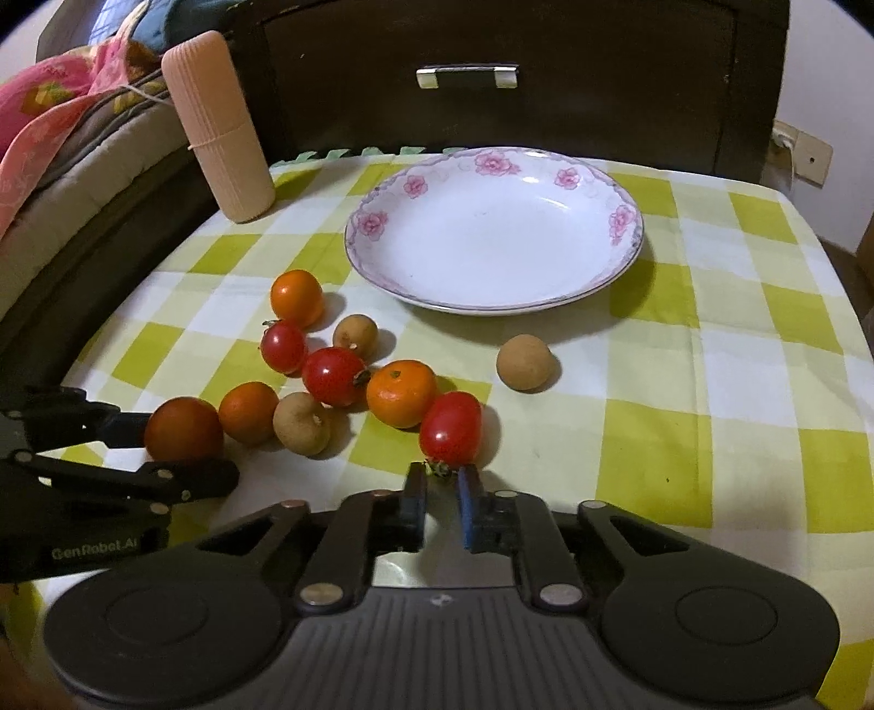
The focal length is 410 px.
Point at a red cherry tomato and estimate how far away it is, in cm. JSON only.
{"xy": [450, 432], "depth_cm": 16.0}
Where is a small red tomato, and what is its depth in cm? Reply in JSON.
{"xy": [335, 373], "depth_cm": 18.4}
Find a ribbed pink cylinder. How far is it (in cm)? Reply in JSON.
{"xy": [201, 80], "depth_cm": 20.9}
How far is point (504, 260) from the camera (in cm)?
23.7
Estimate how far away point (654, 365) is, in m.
0.187
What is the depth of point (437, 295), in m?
0.223
